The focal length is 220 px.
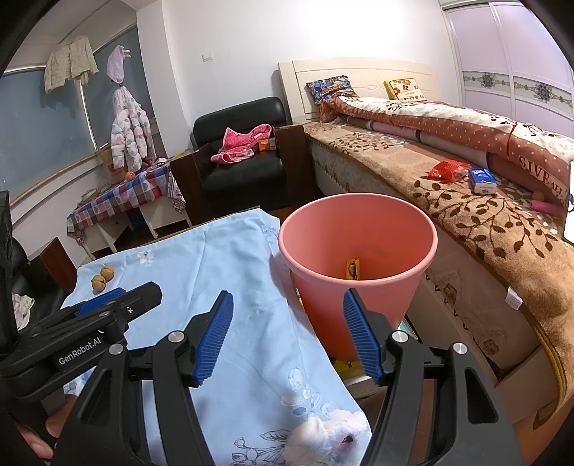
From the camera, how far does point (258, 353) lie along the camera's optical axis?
20.0 centimetres

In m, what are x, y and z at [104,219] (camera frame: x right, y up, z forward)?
(-1.662, 0.150, 1.487)

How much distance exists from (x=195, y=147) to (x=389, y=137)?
1683 millimetres

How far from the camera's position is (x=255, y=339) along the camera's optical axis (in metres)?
0.216

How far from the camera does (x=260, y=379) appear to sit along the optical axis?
0.567ft

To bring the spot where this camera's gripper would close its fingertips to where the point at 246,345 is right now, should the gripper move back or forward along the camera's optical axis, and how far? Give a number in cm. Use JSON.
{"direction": "forward", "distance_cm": 8.4}

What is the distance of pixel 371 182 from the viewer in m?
0.659

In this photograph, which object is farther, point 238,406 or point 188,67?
point 188,67

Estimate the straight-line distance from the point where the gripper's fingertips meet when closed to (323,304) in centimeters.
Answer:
13.9

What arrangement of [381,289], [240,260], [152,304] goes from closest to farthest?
[152,304], [381,289], [240,260]

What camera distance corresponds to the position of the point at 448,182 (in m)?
0.382

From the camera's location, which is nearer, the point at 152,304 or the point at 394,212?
the point at 152,304

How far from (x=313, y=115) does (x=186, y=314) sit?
6.262 feet

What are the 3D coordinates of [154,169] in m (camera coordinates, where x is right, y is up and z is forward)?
(-0.956, 0.480, 1.321)

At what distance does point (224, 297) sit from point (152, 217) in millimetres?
1758

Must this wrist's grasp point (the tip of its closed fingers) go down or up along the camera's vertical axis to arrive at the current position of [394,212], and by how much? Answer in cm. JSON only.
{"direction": "up", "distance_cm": 7.8}

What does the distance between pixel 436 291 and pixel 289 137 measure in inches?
46.93

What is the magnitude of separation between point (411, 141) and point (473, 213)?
0.532m

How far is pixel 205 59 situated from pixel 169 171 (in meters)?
1.200

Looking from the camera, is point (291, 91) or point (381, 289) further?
point (291, 91)

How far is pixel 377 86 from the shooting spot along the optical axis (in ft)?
5.328

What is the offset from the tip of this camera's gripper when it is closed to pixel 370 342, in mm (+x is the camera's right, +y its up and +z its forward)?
(31, -5, -54)

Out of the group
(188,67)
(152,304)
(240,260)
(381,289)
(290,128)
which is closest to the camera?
(152,304)

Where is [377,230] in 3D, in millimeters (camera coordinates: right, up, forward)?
(167, 11, 391)

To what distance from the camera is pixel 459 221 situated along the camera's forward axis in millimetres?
310

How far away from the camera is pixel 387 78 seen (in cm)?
158.1

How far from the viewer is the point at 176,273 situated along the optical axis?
35.0cm
